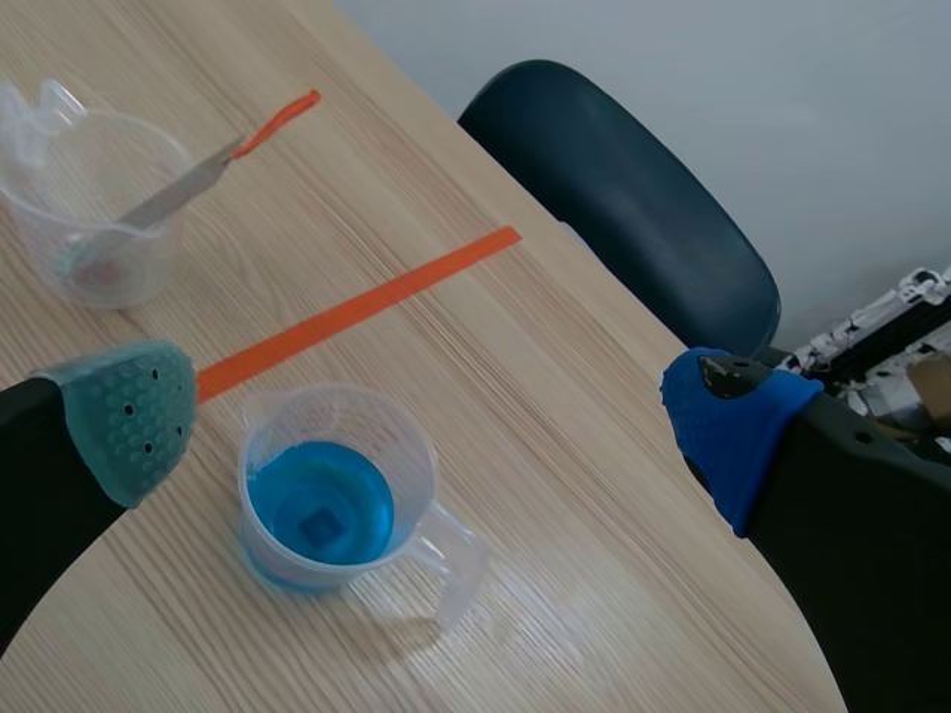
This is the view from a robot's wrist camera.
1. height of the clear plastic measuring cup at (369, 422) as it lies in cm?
8.1
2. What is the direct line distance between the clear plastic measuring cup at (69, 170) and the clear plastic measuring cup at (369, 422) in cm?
24.3
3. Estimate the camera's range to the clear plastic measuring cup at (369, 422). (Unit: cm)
31.6
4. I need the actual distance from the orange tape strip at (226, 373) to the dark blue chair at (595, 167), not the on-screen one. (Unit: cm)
45.1
